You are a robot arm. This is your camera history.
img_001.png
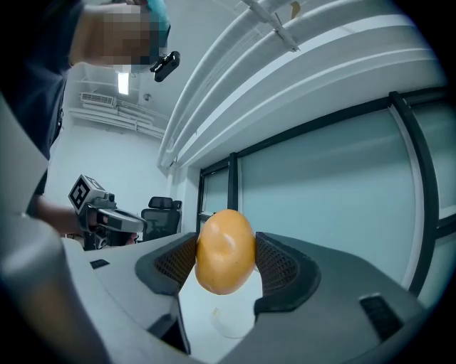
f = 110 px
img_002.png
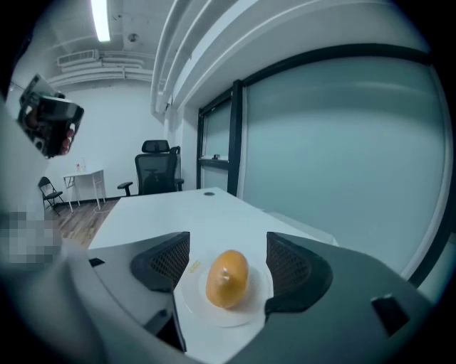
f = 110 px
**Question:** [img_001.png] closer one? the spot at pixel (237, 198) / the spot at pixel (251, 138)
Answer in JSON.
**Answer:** {"value": "spot at pixel (251, 138)"}

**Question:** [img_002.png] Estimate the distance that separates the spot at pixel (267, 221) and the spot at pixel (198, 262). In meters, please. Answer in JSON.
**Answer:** {"value_m": 0.28}

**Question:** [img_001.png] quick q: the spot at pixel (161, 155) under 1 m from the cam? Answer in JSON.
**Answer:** {"value": false}

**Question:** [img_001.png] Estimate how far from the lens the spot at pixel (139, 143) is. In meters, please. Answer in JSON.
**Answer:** {"value_m": 2.16}

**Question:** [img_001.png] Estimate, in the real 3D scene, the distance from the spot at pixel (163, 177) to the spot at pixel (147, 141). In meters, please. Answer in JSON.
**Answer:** {"value_m": 1.03}

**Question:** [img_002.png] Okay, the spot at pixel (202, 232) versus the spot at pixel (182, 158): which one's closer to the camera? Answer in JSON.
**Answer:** {"value": "spot at pixel (202, 232)"}

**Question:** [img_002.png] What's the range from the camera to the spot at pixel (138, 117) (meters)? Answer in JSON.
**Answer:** {"value_m": 1.72}

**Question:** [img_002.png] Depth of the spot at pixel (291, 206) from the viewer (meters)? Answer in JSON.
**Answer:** {"value_m": 0.73}

